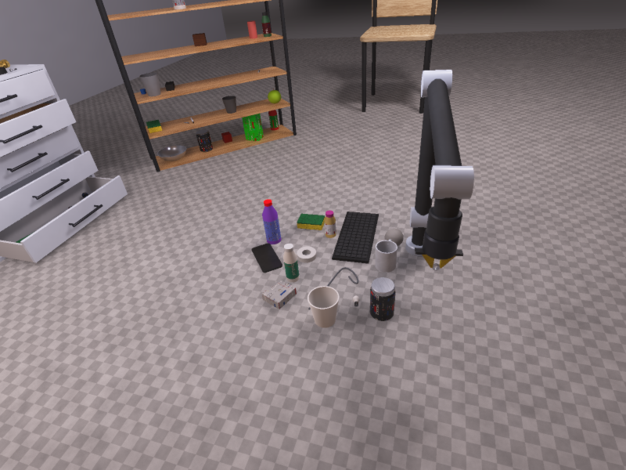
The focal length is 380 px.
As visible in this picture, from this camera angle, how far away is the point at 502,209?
151.5 cm

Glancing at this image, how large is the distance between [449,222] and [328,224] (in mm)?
656

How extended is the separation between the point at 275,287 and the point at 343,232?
14.74 inches

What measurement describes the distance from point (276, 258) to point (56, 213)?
43.45 inches

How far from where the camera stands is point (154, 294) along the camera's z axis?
126.0cm

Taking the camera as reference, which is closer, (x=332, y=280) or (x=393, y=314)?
(x=393, y=314)

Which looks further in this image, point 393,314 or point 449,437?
point 393,314

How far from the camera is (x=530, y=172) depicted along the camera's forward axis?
5.702 feet

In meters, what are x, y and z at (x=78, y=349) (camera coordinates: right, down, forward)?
(-0.680, 0.332, 1.096)

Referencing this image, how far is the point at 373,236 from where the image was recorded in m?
1.409

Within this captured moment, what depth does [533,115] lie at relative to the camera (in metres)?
2.302

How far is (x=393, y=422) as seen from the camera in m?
0.860

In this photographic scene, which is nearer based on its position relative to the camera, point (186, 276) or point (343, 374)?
point (343, 374)

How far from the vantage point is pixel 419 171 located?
1.181m

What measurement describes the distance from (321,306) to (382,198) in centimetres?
69.6

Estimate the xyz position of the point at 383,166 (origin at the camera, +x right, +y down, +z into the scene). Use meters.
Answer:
(0.352, -0.344, 1.898)

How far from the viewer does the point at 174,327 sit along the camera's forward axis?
1.140 m
